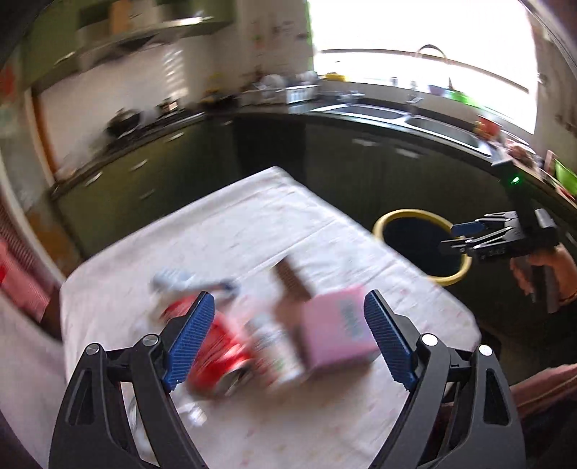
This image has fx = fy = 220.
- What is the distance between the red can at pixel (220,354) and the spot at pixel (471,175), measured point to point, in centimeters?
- 81 centimeters
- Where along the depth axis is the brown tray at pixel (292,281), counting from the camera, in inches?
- 9 inches
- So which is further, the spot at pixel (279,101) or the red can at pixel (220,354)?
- the spot at pixel (279,101)
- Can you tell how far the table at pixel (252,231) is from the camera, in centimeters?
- 41 centimeters
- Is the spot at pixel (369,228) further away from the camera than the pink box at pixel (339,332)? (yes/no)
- yes
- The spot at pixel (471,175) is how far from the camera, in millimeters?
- 518 millimeters
